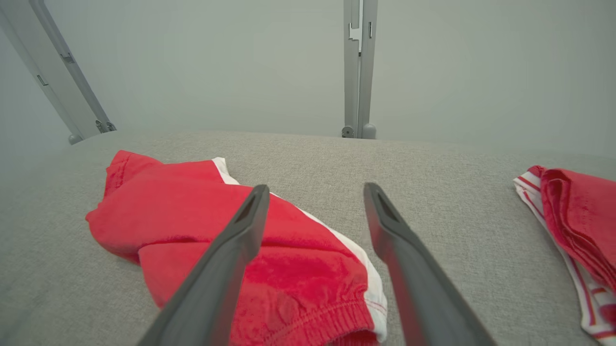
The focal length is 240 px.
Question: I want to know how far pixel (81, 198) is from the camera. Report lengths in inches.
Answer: Roughly 12.2in.

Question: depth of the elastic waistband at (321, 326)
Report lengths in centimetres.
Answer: Roughly 12.0cm.

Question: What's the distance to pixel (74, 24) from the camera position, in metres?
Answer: Roughly 0.730m.

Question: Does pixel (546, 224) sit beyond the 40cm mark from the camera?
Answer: Nope.

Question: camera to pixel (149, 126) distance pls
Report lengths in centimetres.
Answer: Roughly 91.3cm.

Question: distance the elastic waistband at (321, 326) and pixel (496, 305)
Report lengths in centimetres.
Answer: Roughly 13.7cm.

